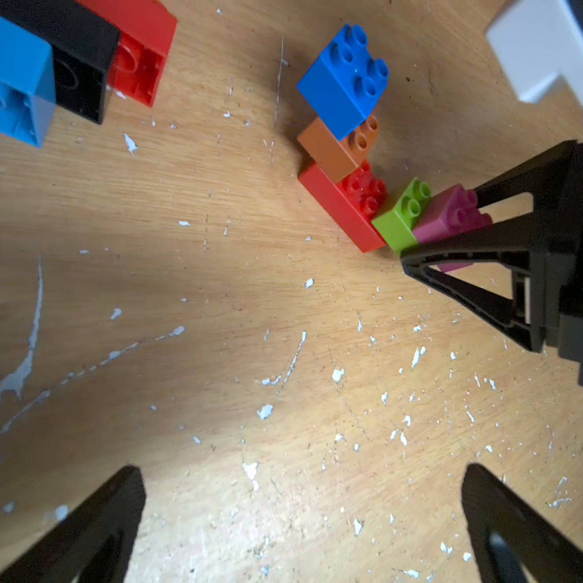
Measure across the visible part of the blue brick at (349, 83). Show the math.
True size ≈ 3.3 cm
Edges: (318, 57), (375, 105)
Size in pixels = √((375 − 318)² + (105 − 57)²) = 75 px
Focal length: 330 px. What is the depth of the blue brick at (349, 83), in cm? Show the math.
Distance from the camera = focal length × true size / size in pixels = 330 × 3.3 / 75 = 14.5 cm
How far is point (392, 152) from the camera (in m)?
0.257
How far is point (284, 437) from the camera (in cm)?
16.9
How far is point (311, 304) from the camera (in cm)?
19.1
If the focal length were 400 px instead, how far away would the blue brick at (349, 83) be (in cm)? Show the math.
Distance from the camera = focal length × true size / size in pixels = 400 × 3.3 / 75 = 17.6 cm
